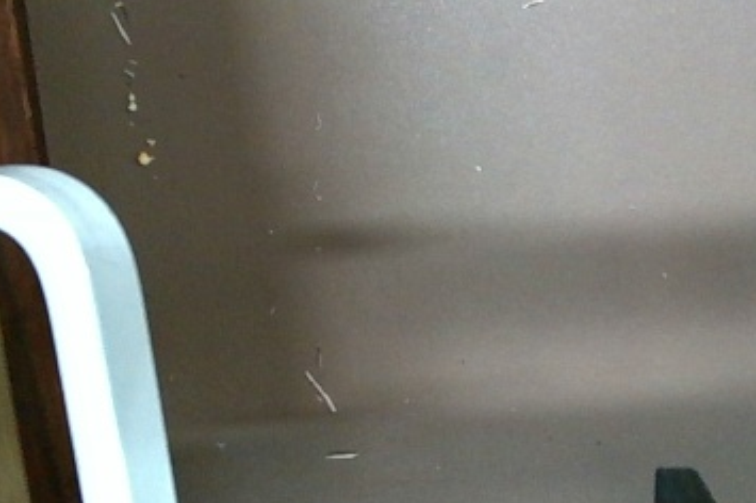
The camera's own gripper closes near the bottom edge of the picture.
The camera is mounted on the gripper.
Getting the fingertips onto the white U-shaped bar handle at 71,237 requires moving 42 mm left, 59 mm up and 49 mm back.
